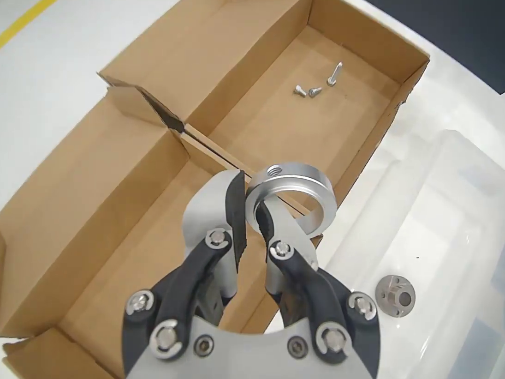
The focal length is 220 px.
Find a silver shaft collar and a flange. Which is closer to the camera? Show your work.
Silver shaft collar: at (291, 186), depth ≈ 12.2 cm
Flange: at (396, 295), depth ≈ 28.2 cm
Comparison: 12.2 < 28.2
Closer: silver shaft collar
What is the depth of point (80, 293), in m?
0.279
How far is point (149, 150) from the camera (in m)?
0.265
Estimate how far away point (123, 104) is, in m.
0.338
